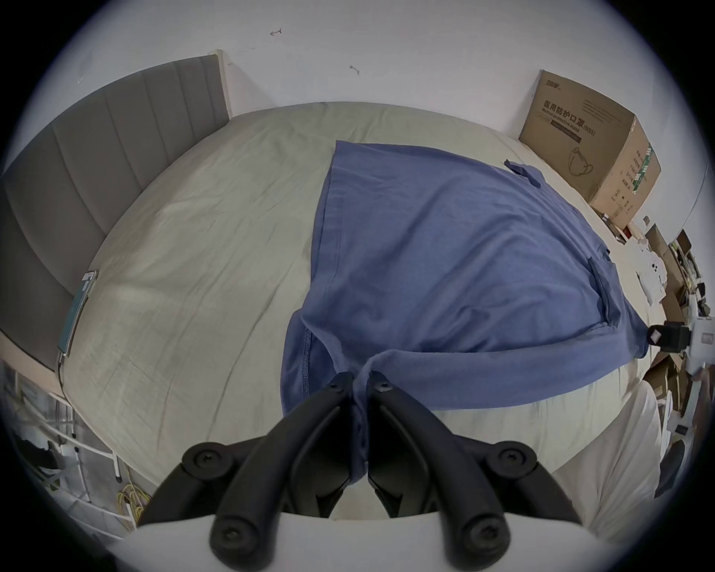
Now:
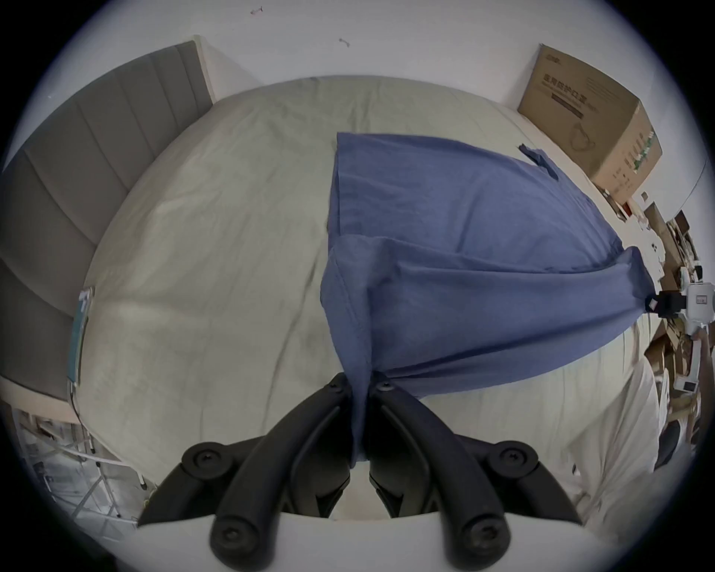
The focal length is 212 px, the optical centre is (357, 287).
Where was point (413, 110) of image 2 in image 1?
[411, 135]
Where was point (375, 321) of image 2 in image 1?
[338, 318]
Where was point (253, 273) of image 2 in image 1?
[237, 268]
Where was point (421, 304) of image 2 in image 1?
[387, 306]
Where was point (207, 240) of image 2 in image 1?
[204, 238]
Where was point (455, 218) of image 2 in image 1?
[433, 230]
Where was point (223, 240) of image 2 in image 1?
[217, 239]
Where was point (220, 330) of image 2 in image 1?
[201, 314]
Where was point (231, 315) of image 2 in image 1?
[212, 302]
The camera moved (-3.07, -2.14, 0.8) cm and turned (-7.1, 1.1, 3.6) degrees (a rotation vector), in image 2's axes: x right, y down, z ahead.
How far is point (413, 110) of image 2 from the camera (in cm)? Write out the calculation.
Same point in image 1: (411, 135)
Lens distortion: too large to triangulate
Estimated depth ≈ 36.7 cm
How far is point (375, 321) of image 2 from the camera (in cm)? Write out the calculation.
Same point in image 1: (338, 318)
Lens distortion: small
With the camera's turn undone = (338, 318) rotated by (7.1, -1.1, -3.6) degrees = (335, 293)
Shift in x = 335 - 375 = -40 px
Pixels from centre = 335 - 357 = -22 px
Depth = (focal length · move right - pixels from centre · move ahead) / shift = (212 · (-3.07) - (-22) · 0.8) / (-40) = (-650.84 - (-17.6)) / (-40) = -633.24 / (-40) = 15.8 cm
